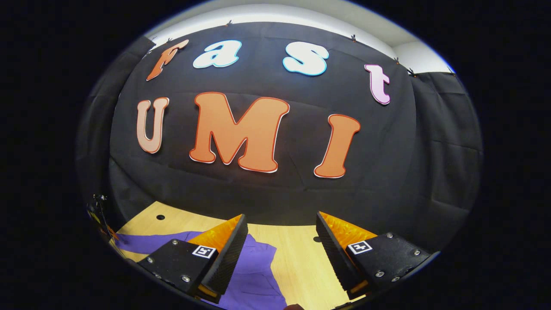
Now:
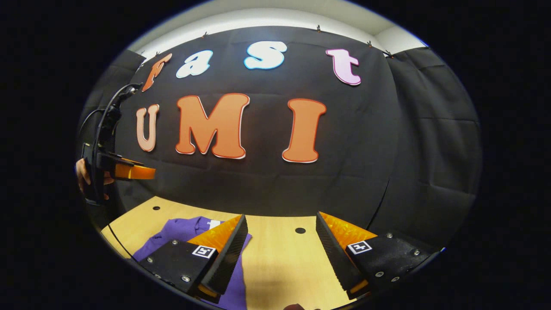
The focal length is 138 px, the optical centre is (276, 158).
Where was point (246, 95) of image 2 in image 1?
[286, 102]
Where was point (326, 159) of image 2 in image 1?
[351, 174]
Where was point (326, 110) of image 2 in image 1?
[360, 128]
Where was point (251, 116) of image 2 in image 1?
[286, 126]
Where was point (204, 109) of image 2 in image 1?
[232, 112]
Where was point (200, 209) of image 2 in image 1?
[211, 218]
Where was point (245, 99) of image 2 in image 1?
[285, 106]
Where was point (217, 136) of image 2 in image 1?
[246, 146]
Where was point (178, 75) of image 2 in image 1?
[196, 64]
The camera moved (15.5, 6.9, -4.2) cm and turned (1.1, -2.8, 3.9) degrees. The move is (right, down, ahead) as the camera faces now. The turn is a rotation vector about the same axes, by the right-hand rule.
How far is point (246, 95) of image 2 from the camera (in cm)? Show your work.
In image 1: (286, 102)
Lens distortion: too large to triangulate
Depth by eye ~ 48.7 cm
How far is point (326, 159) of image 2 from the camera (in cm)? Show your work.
In image 1: (351, 174)
Lens distortion: too large to triangulate
Depth by eye ~ 60.1 cm
